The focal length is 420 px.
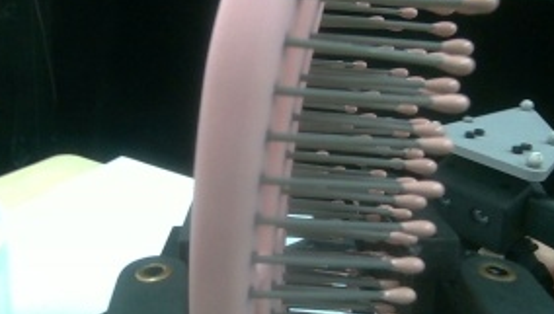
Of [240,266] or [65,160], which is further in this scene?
[65,160]

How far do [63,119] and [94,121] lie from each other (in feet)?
0.34

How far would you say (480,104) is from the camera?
1.09 m

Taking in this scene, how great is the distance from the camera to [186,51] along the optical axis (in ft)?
4.24

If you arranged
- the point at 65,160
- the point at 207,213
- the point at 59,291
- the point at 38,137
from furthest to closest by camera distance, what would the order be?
the point at 38,137 → the point at 65,160 → the point at 59,291 → the point at 207,213

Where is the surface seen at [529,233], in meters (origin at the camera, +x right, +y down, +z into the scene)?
(0.109, 0.033, 0.186)

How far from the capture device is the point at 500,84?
3.469ft

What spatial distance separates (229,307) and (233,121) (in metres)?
0.03

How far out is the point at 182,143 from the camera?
1389mm

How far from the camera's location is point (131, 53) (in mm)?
1361

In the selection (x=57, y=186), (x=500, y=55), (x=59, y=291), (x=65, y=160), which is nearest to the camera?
(x=59, y=291)

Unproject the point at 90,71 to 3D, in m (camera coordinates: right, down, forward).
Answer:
(-0.651, -0.299, 1.463)

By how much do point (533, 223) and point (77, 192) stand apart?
45.3cm

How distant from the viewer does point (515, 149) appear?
176mm

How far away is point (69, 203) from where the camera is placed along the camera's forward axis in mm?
453

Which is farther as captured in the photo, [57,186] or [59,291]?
[57,186]

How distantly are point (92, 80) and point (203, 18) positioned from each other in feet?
1.68

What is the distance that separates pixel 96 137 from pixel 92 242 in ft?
3.98

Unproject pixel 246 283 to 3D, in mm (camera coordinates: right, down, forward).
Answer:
(-4, 19, 61)

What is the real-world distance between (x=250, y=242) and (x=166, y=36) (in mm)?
1344

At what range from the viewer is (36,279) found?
0.34 m

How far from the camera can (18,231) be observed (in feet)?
1.29
